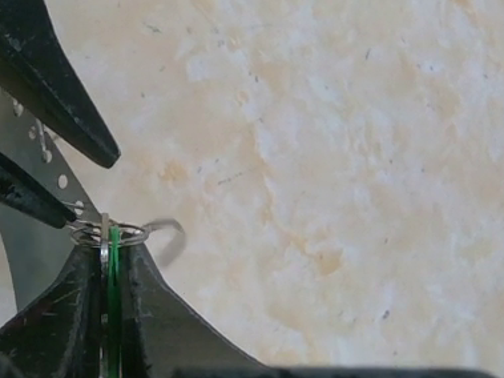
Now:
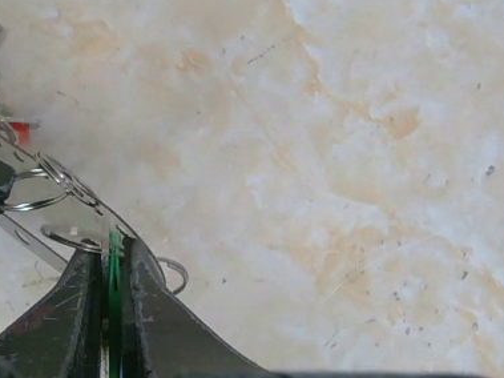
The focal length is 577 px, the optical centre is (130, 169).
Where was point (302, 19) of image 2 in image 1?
[266, 155]
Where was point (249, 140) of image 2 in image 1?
[207, 254]
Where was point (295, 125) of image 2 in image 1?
[247, 248]
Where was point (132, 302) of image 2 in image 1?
on the gripper
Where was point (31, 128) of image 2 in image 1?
hidden
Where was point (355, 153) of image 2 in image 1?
[289, 282]
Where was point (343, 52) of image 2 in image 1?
[293, 191]
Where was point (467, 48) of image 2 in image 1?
[381, 207]
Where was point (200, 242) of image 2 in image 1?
hidden
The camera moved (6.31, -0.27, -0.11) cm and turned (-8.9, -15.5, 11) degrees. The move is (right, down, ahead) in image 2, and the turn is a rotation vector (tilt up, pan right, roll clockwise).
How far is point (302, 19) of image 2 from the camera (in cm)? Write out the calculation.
Same point in image 1: (266, 155)
Lens distortion: small
With the camera's turn undone = (266, 155) rotated by (8.9, 15.5, -11) degrees = (436, 12)
Parallax in x = 436 - 302 = 134 px
Pixels from centre = 436 - 130 = 306 px
Depth = (focal length × move right - pixels from centre × move ahead) / parallax = (577 × 6.31 - 306 × (-0.11)) / 134 = (3640.87 - (-33.66)) / 134 = 3674.53 / 134 = 27.4 cm
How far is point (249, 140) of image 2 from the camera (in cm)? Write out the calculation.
Same point in image 1: (207, 254)
Lens distortion: small
With the camera's turn undone = (207, 254) rotated by (8.9, 15.5, -11) degrees = (381, 134)
Parallax in x = 381 - 249 = 132 px
Pixels from centre = 381 - 130 = 251 px
Depth = (focal length × move right - pixels from centre × move ahead) / parallax = (577 × 6.31 - 251 × (-0.11)) / 132 = (3640.87 - (-27.61)) / 132 = 3668.48 / 132 = 27.8 cm
